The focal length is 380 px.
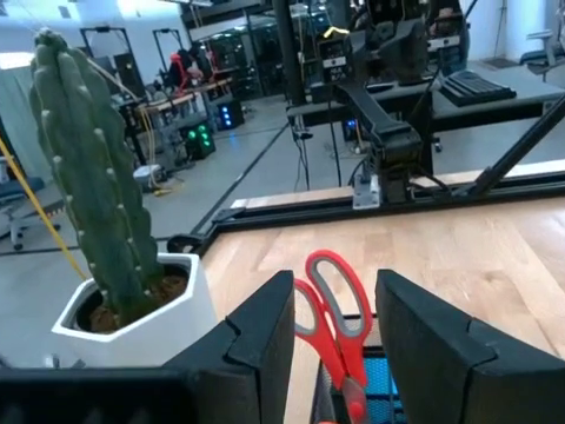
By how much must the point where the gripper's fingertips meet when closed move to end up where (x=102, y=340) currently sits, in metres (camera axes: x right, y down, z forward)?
(-0.160, 0.084, 0.203)

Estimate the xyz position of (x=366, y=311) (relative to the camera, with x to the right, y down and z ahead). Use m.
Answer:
(0.060, 0.071, 0.270)

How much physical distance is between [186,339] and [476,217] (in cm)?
50.9

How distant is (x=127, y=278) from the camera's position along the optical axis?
13.62 inches

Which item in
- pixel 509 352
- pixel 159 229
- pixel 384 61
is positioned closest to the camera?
pixel 509 352

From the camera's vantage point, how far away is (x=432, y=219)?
65.3cm

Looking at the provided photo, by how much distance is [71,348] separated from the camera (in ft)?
1.117

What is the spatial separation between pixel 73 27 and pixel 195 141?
2.192m

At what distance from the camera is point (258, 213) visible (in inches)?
32.28

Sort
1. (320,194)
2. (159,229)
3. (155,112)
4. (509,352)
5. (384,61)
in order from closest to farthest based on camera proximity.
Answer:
(509,352), (384,61), (320,194), (159,229), (155,112)

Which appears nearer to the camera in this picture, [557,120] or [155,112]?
[557,120]

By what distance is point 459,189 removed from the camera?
0.664m

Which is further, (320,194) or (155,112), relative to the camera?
(155,112)

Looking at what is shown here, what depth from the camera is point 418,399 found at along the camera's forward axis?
3.01 inches

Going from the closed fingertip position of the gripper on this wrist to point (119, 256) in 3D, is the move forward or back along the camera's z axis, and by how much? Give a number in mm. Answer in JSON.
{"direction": "forward", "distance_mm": 228}

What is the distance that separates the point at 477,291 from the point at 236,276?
36.0 cm

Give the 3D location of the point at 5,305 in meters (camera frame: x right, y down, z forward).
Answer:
(-1.808, 0.612, 2.522)

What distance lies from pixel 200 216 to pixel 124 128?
291.5 centimetres

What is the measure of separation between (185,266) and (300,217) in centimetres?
36.8

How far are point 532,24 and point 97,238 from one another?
16.677 ft

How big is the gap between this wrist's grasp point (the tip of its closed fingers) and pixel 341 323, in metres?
0.184

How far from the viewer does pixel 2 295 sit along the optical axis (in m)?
2.653

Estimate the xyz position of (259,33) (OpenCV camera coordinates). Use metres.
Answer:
(-0.314, -2.457, 5.277)

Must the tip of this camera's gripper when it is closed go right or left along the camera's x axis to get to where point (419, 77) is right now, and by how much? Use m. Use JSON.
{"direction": "right", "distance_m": 0.150}

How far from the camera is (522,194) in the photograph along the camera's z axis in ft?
2.102

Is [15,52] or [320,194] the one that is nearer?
[320,194]

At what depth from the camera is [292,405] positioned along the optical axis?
37.8 cm
